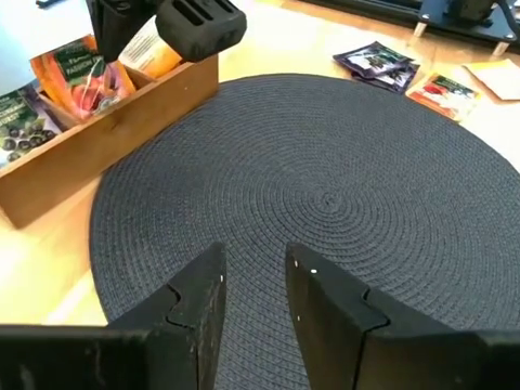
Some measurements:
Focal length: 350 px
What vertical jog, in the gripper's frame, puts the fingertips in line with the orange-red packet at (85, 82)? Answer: up: 4.7 cm
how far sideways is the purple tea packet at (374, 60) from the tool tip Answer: right: 17.6 cm
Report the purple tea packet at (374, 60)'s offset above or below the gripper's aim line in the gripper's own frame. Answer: up: 6.9 cm
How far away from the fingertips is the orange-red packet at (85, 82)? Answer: approximately 24.8 cm
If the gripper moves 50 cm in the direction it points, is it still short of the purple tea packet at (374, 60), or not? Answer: nope
